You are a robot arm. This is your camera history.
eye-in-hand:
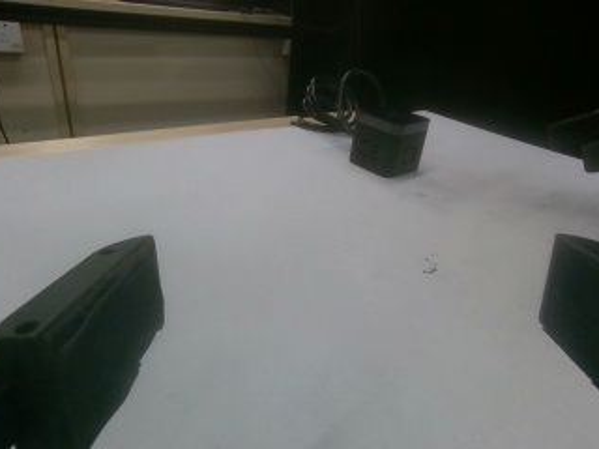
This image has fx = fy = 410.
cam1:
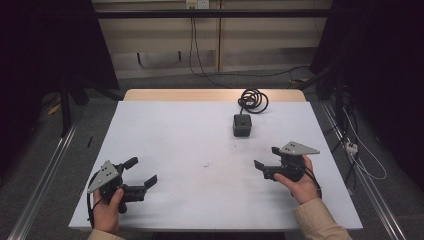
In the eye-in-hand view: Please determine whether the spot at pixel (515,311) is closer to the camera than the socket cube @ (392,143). yes
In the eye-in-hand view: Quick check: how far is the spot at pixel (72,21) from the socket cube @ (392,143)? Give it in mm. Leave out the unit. 1254
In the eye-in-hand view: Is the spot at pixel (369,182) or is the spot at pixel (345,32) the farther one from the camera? spot at pixel (345,32)
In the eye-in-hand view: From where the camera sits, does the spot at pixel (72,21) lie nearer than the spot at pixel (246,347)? no
